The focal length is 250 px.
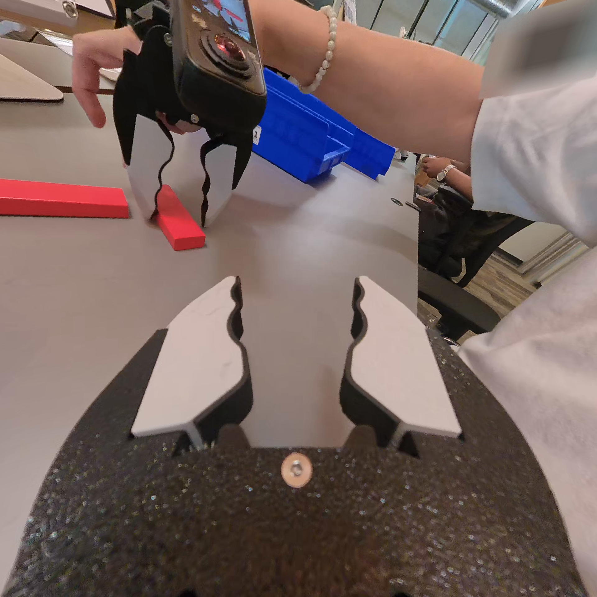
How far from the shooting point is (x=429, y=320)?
46.5 centimetres

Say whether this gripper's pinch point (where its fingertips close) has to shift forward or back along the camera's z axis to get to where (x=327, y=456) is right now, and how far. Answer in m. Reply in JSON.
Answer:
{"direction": "back", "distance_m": 0.092}

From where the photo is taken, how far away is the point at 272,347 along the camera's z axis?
0.210m

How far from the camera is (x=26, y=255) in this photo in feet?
0.595

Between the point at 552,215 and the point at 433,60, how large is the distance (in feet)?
0.619

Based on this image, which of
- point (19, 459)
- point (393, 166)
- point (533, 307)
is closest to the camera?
point (19, 459)

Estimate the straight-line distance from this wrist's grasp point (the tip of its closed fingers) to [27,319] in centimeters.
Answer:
16.9

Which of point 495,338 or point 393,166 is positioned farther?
point 393,166

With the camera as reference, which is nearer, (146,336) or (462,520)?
(462,520)

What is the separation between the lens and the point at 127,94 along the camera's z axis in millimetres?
172

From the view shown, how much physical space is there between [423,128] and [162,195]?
0.276 metres

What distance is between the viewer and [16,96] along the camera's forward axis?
299mm

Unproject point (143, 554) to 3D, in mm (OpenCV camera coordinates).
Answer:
(-24, 40, 39)

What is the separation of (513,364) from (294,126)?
448 mm

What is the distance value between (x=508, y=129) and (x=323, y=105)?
44.6 cm

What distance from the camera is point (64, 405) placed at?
5.31 inches

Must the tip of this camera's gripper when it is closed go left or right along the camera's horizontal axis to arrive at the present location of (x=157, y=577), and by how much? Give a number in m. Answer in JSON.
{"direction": "left", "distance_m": 0.021}

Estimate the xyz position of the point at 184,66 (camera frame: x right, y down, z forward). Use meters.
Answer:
(-0.051, -0.103, 0.111)

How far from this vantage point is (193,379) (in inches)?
2.81

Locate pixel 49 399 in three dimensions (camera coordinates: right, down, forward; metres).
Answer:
(-0.134, 0.054, 0.134)

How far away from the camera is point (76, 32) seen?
0.287 metres

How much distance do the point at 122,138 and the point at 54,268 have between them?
0.355 feet

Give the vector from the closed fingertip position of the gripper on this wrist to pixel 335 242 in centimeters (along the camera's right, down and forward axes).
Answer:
(5.5, -7.2, 22.8)

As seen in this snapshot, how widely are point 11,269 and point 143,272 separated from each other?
0.250 feet

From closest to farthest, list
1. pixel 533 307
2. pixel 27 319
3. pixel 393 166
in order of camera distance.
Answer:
pixel 27 319, pixel 533 307, pixel 393 166

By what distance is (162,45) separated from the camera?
0.515ft

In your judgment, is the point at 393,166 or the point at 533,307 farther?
the point at 393,166
